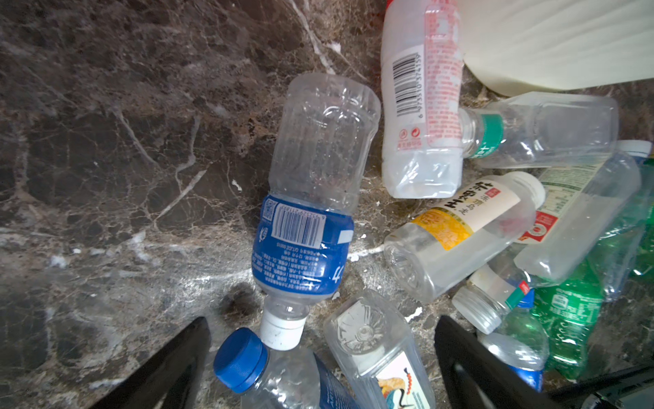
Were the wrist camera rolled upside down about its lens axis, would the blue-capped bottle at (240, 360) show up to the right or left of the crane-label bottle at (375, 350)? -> right
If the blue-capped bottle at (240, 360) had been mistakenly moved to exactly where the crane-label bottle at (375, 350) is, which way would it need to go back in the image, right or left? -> left
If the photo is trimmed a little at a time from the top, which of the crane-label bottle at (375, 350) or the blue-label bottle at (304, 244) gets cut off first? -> the blue-label bottle
